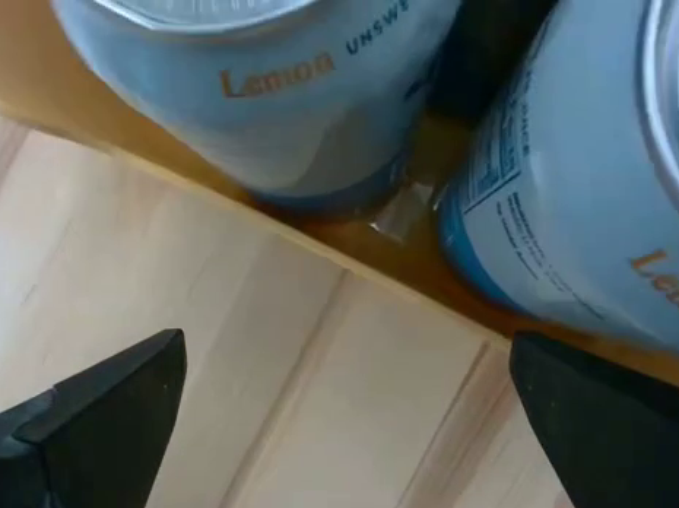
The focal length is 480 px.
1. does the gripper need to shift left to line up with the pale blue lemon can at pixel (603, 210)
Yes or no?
no
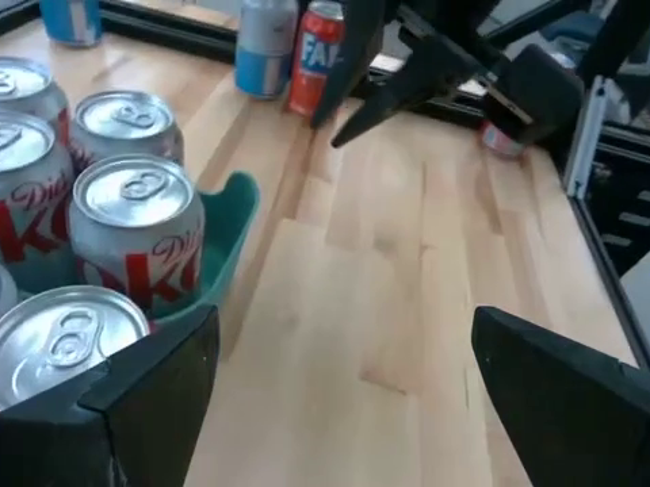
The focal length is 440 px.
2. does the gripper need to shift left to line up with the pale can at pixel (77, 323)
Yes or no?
yes
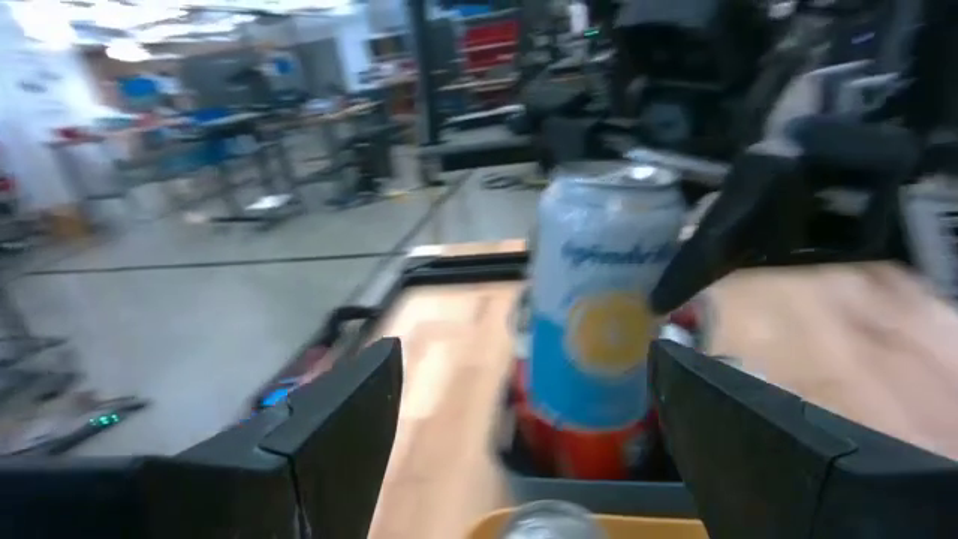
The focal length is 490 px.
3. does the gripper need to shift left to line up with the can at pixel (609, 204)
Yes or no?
no
